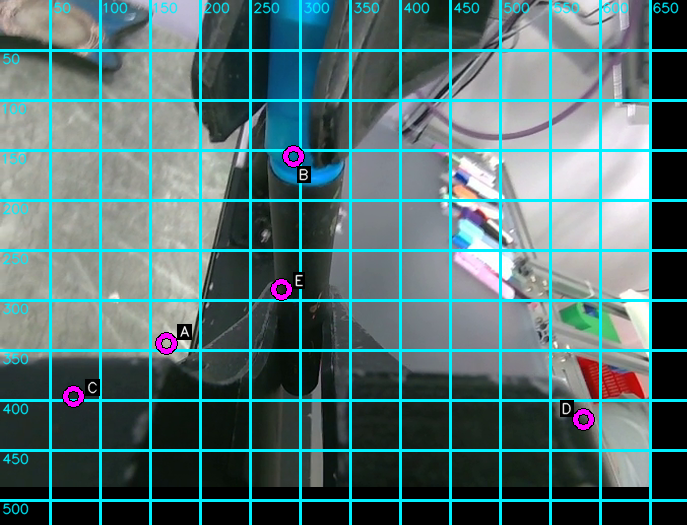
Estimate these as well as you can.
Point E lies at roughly 104 millimetres from the camera.
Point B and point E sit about 38 millimetres from each other.
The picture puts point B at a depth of 80 millimetres.
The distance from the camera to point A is 346 millimetres.
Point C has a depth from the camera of 33 millimetres.
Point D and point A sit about 359 millimetres from each other.
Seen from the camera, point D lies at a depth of 32 millimetres.
